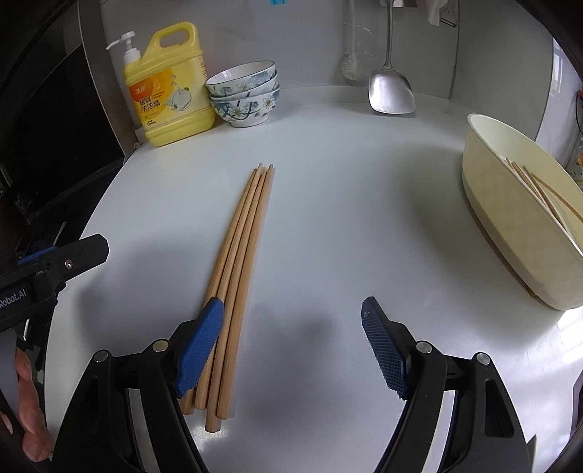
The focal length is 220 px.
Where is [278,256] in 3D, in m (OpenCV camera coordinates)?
(-0.010, 0.007, 0.171)

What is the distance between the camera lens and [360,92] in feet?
1.21

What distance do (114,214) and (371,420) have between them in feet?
1.15

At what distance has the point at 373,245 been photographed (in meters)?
0.17

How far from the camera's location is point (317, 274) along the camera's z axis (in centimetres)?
16.0

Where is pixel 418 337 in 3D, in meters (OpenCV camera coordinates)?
(0.083, 0.060, 0.123)

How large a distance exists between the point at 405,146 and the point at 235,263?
27.8 cm

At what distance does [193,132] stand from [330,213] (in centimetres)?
31.1

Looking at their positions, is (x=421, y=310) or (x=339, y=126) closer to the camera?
(x=421, y=310)

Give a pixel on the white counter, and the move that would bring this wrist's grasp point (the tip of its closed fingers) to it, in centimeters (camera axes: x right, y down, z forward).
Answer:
[328, 218], offset (3.0, -6.2, 6.2)

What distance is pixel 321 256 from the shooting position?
0.17 meters

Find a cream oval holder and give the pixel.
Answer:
(510, 232)

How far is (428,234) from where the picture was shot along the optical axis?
0.565 ft

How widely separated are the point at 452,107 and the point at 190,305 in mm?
651

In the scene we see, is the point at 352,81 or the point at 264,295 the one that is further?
the point at 352,81

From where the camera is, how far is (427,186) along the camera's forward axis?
212 mm

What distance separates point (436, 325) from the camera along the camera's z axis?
126 millimetres

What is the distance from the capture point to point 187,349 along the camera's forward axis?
2.80 inches
